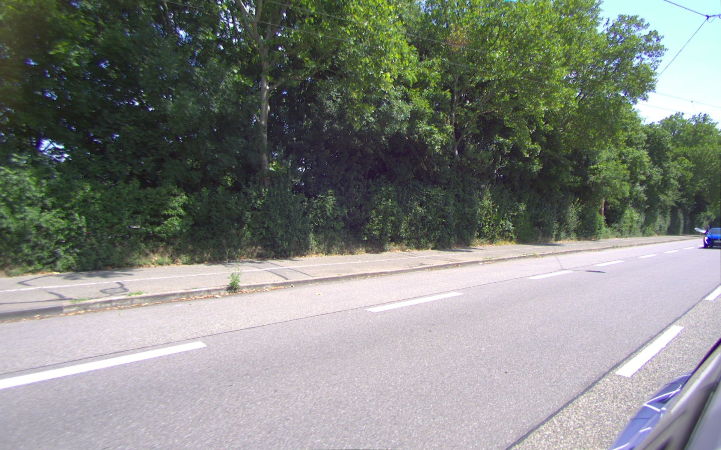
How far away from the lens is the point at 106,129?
10195mm

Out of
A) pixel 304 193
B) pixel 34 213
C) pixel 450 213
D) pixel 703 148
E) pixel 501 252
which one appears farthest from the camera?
pixel 703 148

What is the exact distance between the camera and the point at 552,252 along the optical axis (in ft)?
62.6

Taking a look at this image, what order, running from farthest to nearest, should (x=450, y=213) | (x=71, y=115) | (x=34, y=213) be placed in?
1. (x=450, y=213)
2. (x=71, y=115)
3. (x=34, y=213)

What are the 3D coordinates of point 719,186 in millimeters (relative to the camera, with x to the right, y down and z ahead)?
(52220, -4767, 53484)

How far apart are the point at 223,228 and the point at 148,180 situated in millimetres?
2716

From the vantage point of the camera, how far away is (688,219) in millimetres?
60332

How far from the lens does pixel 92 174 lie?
1001 centimetres

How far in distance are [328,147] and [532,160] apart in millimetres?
14003

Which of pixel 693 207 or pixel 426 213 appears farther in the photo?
pixel 693 207

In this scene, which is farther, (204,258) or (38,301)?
(204,258)

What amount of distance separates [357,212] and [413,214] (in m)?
3.50

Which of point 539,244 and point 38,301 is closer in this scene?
point 38,301

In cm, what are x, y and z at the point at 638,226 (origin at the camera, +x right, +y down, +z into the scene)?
(3172, 59, 4173)

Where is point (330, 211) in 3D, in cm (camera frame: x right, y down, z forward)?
(-97, -33, 1431)

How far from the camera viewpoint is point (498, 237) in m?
22.7

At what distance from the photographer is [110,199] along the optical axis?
9998 millimetres

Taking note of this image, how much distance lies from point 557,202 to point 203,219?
2610 centimetres

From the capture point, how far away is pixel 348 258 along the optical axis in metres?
13.7

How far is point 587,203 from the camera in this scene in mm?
31597

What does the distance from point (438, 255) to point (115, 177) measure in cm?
1156

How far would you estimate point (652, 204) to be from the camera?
43.2 metres

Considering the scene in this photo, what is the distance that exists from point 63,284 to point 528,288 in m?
10.2
